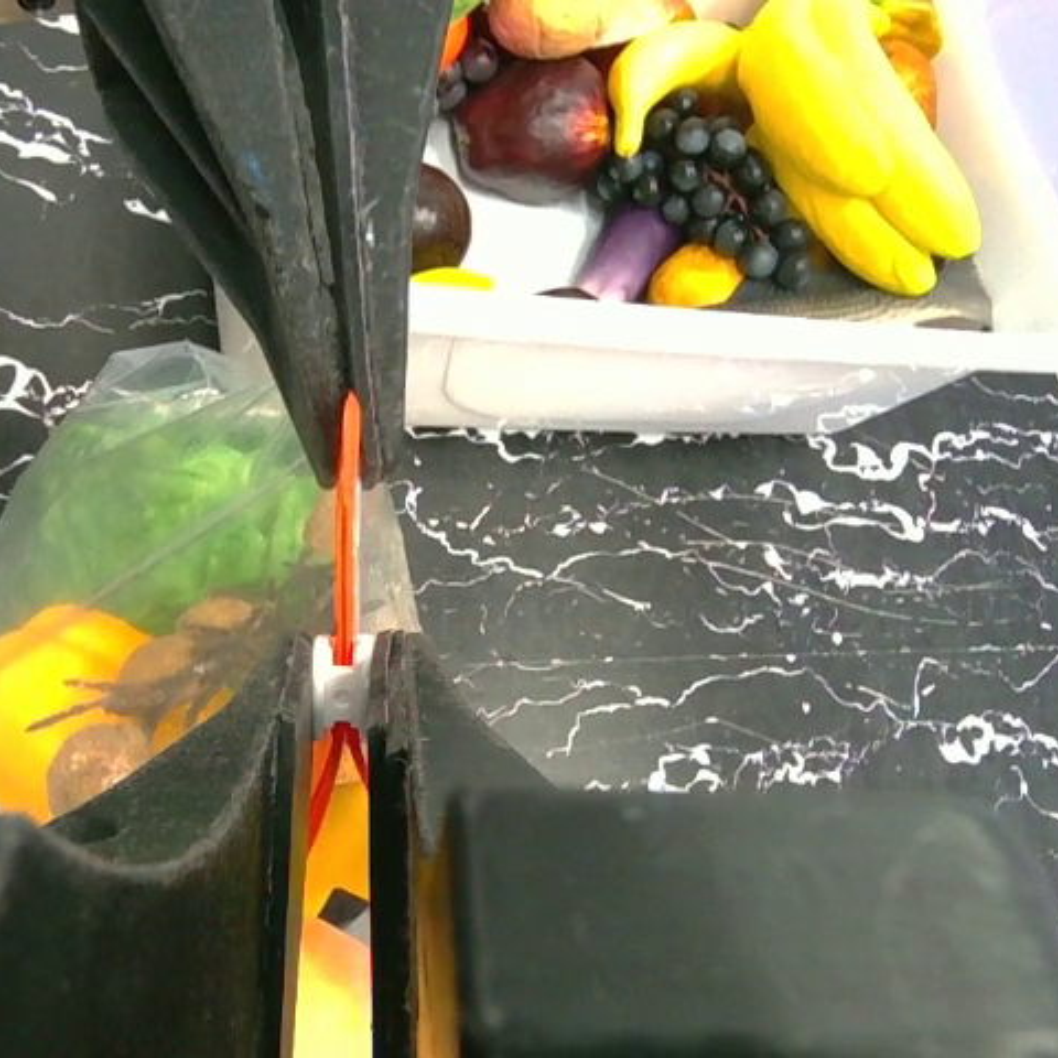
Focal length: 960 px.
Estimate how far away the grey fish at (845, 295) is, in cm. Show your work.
True size ≈ 12.5 cm
Edge pixels: (739, 295), (988, 295)
Apparent size = 988 - 739 = 249 px
Distance = focal length · true size / apparent size = 960 · 12.5 / 249 = 48.2 cm
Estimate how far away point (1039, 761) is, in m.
0.542
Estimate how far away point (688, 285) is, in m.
0.500
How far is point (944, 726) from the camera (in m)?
0.528
